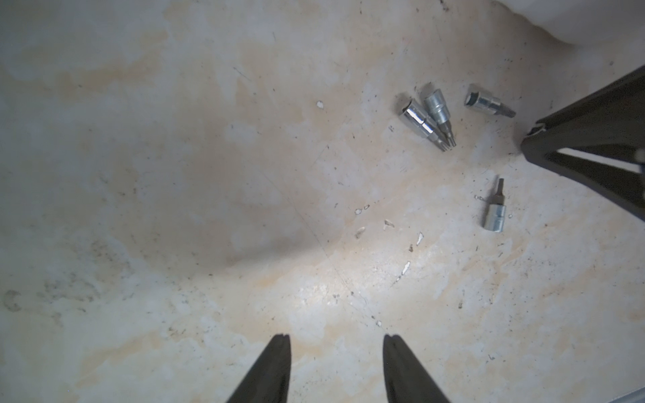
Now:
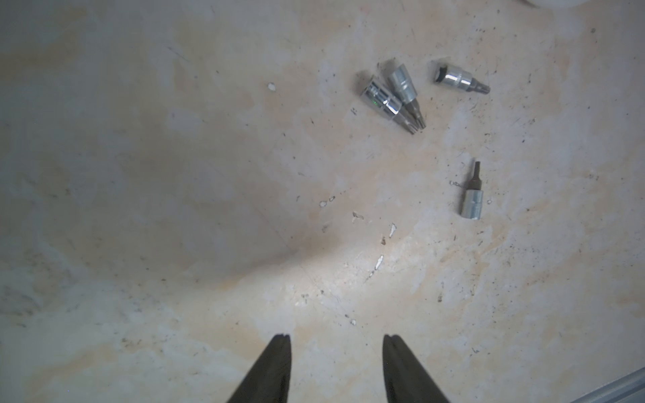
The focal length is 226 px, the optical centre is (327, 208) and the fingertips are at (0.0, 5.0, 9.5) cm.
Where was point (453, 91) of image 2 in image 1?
[481, 113]
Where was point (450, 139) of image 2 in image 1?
[477, 157]
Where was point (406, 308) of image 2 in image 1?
[428, 312]
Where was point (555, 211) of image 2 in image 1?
[571, 227]
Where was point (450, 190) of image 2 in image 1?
[474, 203]
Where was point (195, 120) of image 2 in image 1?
[250, 131]
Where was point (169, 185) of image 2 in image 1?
[223, 188]
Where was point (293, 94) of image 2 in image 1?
[338, 111]
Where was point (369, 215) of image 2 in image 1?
[399, 223]
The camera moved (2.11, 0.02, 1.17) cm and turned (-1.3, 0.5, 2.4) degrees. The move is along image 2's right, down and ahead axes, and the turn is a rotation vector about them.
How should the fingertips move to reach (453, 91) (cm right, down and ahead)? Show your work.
Same point in image 1: (481, 113)
Lens distortion: small
Corrected for the turn = (481, 113) rotated by (1.3, -0.5, -2.4) degrees = (475, 101)
Shift in x = 475 - 453 = 22 px
Pixels from centre = 475 - 327 = 148 px
Depth = (focal length · move right - pixels from centre · move ahead) / shift = (226 · 2.11 - 148 · 1.17) / 22 = (476.86 - 173.16) / 22 = 303.7 / 22 = 13.8 cm
Right of the camera ≈ 7.7 cm
Down from the camera ≈ -6.7 cm
Offset = (right, down, depth) - fingertips = (7.7, -6.7, 13.8) - (0.0, 5.0, 9.5) = (7.7, -11.7, 4.3) cm
If I closed now, would that point be between the fingertips? no
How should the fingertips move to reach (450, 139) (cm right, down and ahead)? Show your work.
Same point in image 1: (477, 157)
Lens distortion: small
Corrected for the turn = (477, 157) rotated by (1.3, -0.5, -2.4) degrees = (473, 146)
Shift in x = 473 - 450 = 23 px
Pixels from centre = 473 - 327 = 146 px
Depth = (focal length · move right - pixels from centre · move ahead) / shift = (226 · 2.11 - 146 · 1.17) / 23 = (476.86 - 170.82) / 23 = 306.04 / 23 = 13.3 cm
Right of the camera ≈ 7.3 cm
Down from the camera ≈ -3.8 cm
Offset = (right, down, depth) - fingertips = (7.3, -3.8, 13.3) - (0.0, 5.0, 9.5) = (7.3, -8.8, 3.8) cm
If I closed now, would that point be between the fingertips? no
